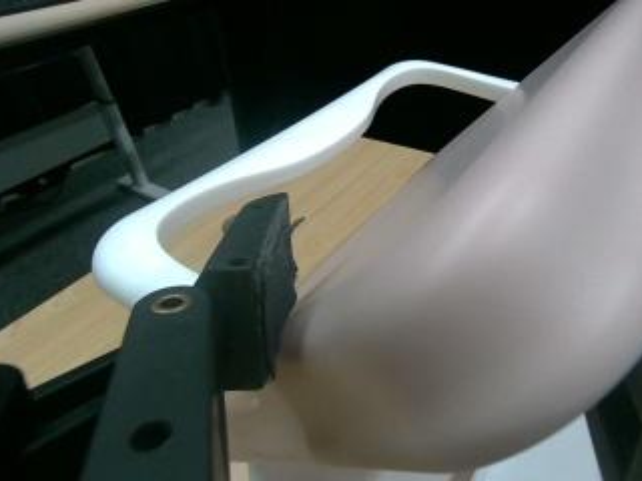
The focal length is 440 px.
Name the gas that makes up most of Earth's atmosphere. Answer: Nitrogen
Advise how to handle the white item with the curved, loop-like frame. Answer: Grip its rim gently but firmly.
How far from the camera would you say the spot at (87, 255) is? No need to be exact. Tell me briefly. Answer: 1.6 m, roughly.
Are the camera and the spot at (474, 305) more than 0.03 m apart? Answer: yes
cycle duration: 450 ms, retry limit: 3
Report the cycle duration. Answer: 450 ms
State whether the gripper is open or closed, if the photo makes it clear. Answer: Unclear; only one finger is plainly visible.
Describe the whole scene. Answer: A black gripper finger with a worn dark pad reaches in from the lower left, next to a large, smooth, pinkish translucent surface that fills the right side. Behind it, a smooth white curved frame sits over a light wood tabletop. The background is dark, with a grey floor and a metal table leg on the left.
